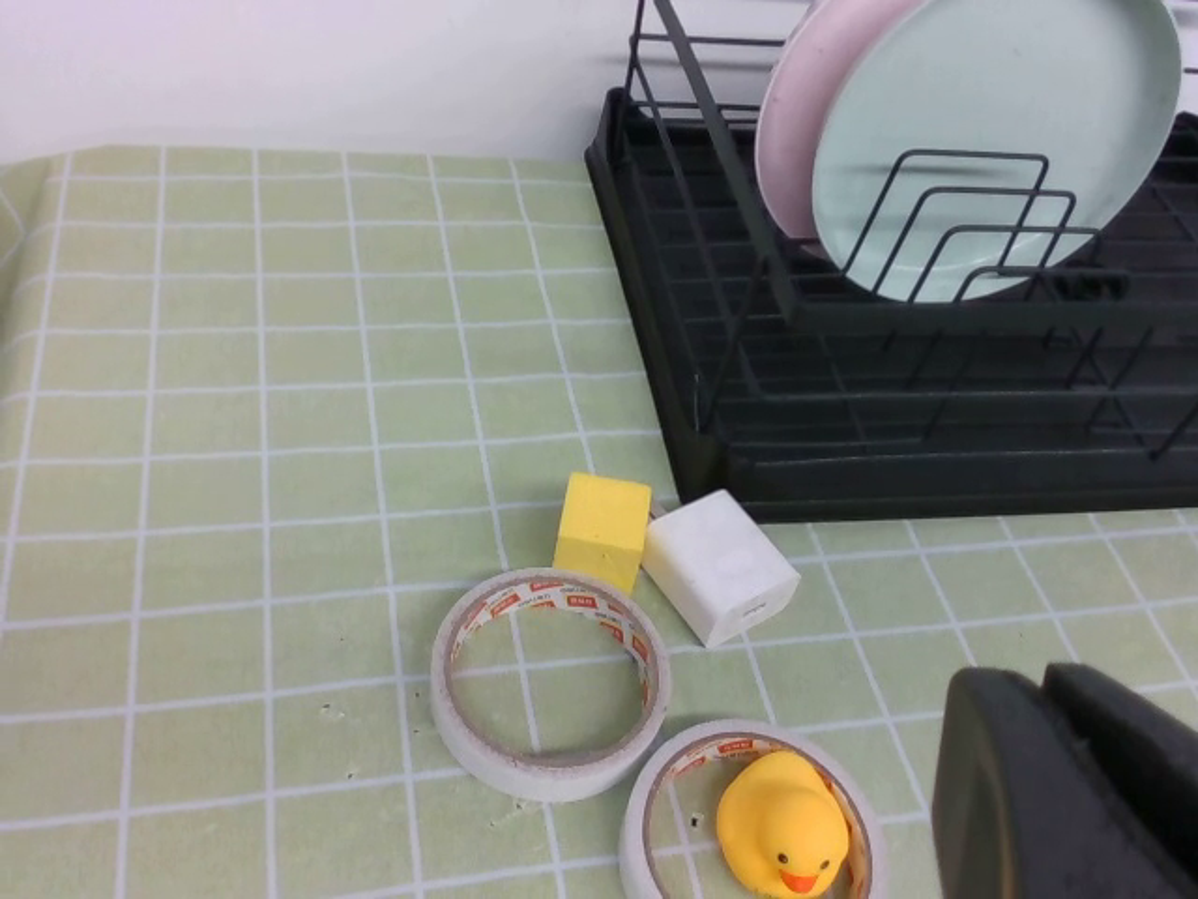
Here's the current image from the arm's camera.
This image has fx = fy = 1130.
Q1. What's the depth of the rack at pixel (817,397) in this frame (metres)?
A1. 0.474

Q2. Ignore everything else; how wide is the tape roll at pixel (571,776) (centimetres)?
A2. 9.2

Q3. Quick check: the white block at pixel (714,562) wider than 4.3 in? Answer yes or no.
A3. No

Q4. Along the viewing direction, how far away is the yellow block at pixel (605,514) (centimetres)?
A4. 47.3

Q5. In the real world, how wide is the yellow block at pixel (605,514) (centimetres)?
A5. 3.6

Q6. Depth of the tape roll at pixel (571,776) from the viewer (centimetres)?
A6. 41.6

